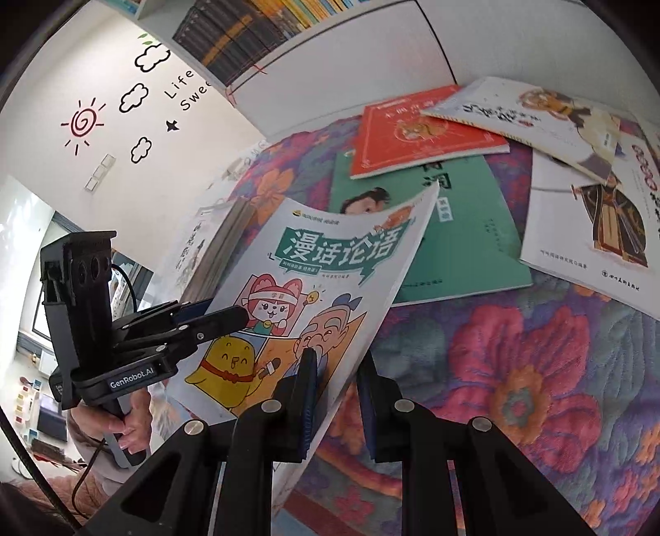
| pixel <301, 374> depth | 9.7 centimetres |
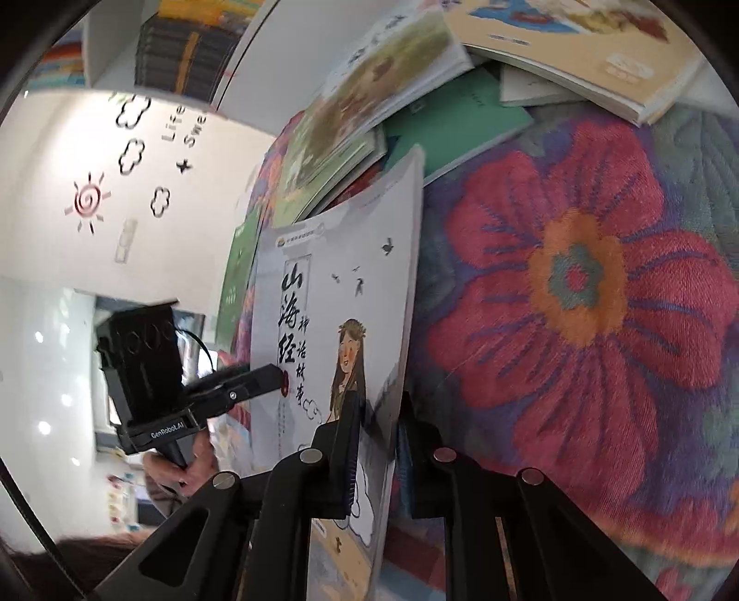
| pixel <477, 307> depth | 11.3 centimetres |
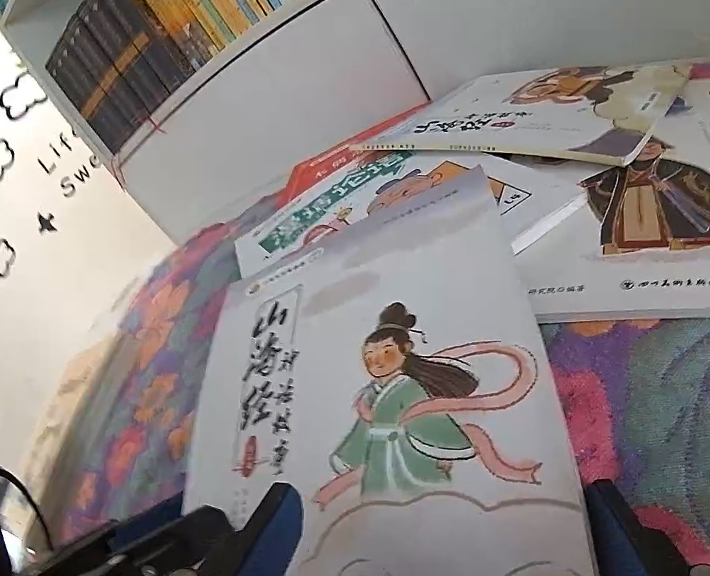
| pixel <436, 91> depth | 42.6 centimetres |
